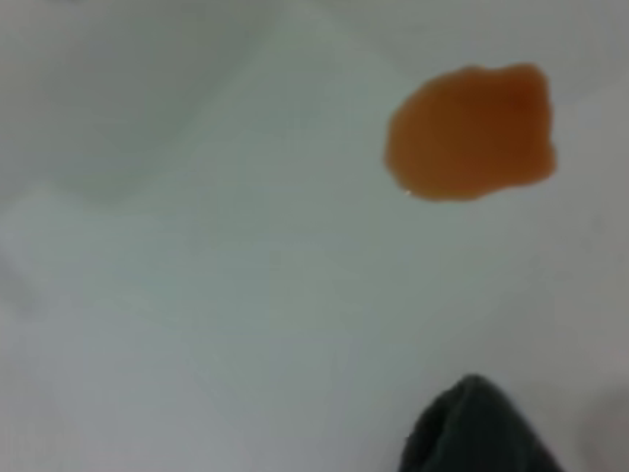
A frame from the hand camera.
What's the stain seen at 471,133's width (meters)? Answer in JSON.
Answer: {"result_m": 0.045}
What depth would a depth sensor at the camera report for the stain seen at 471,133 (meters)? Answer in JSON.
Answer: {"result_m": 0.250}
